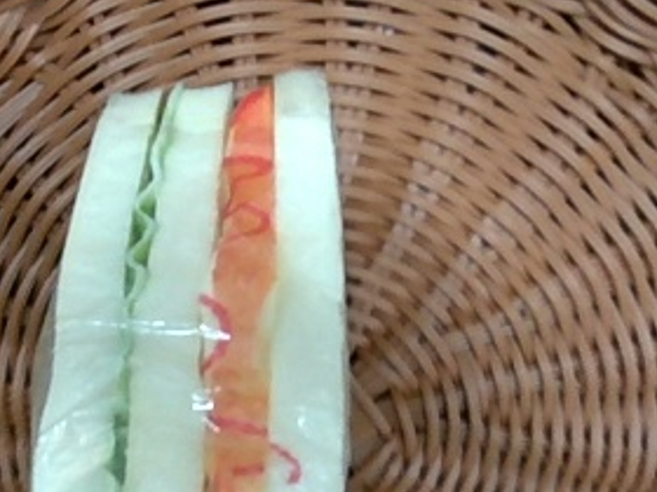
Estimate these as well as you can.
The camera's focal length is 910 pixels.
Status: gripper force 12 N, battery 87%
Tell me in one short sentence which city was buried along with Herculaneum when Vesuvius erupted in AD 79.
Pompeii was buried in that eruption.

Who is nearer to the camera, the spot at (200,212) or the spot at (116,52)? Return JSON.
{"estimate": "spot at (200,212)"}

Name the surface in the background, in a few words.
Brown woven wicker

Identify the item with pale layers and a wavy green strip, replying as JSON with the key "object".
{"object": "sandwich"}

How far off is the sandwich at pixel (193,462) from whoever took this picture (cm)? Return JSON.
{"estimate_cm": 13.2}

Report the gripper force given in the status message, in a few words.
12 N

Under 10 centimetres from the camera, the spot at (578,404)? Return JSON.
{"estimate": false}

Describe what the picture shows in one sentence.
A plastic-wrapped sandwich with green and orange-red layers lies on a brown woven wicker surface.

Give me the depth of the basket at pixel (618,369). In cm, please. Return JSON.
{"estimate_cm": 22.1}

